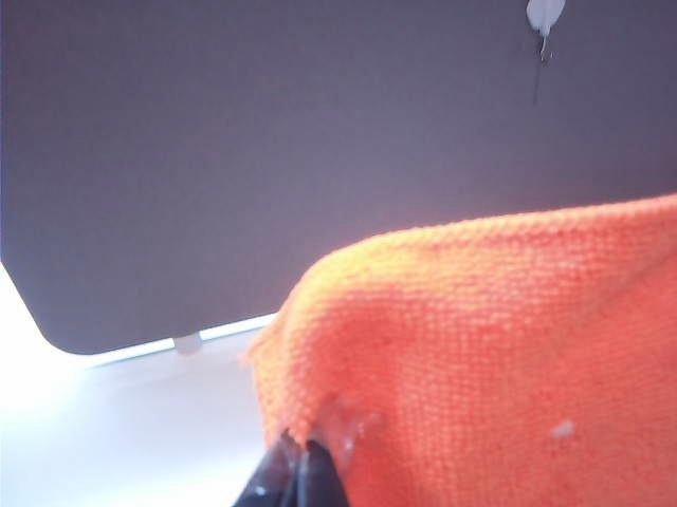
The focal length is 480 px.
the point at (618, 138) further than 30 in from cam no
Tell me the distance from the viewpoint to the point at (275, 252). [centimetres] Its depth is about 40.0 cm.
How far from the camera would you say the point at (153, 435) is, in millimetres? 364 mm, roughly.
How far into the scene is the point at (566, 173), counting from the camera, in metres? Maybe 0.446 m.
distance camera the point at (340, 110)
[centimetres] 34.9 cm.
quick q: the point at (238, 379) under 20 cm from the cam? no
